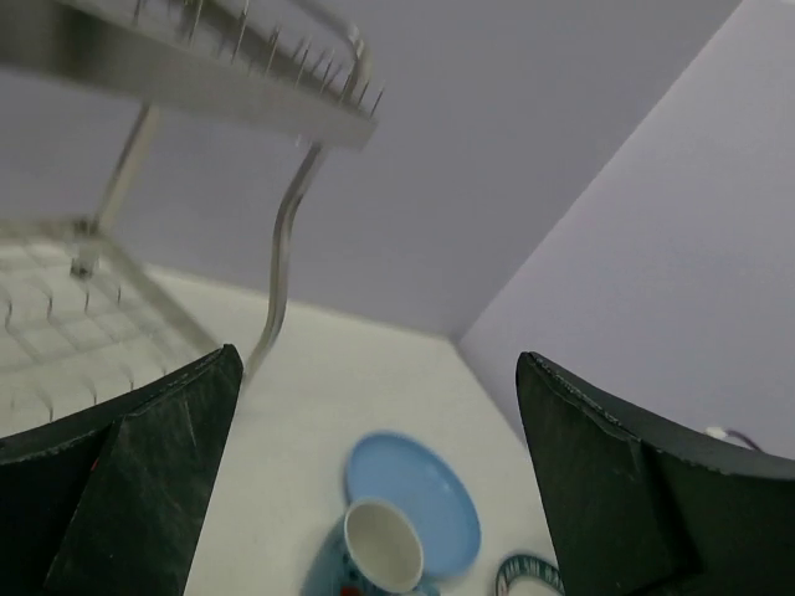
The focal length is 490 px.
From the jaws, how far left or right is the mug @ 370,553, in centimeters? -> 1.7 left
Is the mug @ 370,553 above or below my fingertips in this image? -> below
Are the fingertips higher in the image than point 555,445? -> yes
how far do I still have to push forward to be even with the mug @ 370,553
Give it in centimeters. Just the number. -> 2.2
